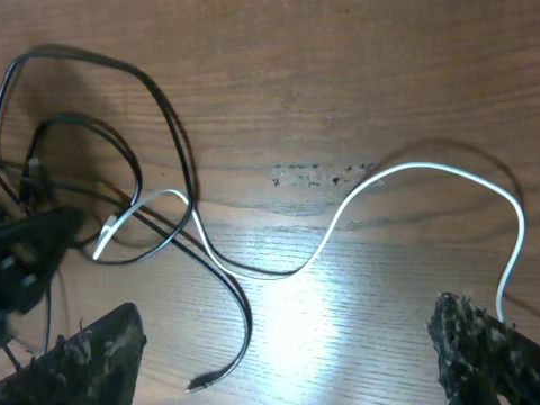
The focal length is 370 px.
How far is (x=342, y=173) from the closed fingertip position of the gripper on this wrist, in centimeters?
17.8

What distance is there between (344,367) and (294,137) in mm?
189

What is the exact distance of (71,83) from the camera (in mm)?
316

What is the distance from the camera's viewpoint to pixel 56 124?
0.332 m

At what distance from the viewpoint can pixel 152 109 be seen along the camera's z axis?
29.5 centimetres

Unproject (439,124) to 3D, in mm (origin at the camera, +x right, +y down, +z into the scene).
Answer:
(108, -50, 228)

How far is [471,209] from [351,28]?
5.54 inches

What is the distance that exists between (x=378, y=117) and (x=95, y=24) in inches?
9.27

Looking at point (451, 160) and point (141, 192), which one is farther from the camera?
point (141, 192)

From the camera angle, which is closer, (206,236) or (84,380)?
(84,380)

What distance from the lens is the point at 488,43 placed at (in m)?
0.209

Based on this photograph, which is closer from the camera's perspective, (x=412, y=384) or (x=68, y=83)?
(x=412, y=384)

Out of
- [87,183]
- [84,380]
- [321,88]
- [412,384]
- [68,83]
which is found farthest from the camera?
[87,183]

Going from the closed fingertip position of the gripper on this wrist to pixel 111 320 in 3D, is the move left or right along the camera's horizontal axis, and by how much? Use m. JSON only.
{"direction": "left", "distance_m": 0.037}

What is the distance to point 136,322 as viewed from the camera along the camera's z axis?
0.302ft

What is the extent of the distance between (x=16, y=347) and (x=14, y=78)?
31.3 cm

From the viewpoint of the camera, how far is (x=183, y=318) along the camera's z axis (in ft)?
1.120

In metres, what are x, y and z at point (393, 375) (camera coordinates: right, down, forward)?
(0.097, 0.136, 0.284)

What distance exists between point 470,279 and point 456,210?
0.164ft

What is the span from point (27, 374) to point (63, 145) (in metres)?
0.321

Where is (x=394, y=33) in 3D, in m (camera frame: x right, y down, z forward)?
(0.078, -0.105, 0.224)

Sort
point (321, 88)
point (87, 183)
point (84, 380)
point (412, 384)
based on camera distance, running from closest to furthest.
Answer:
point (84, 380) < point (321, 88) < point (412, 384) < point (87, 183)

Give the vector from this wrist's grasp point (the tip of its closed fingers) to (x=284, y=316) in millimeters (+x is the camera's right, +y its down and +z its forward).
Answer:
(10, 60, 209)

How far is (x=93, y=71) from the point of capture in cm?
30.5

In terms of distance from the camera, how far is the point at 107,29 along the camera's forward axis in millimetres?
290

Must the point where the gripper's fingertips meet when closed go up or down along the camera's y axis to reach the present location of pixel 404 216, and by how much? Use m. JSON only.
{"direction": "up", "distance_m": 0.025}

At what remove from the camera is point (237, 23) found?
0.255 m
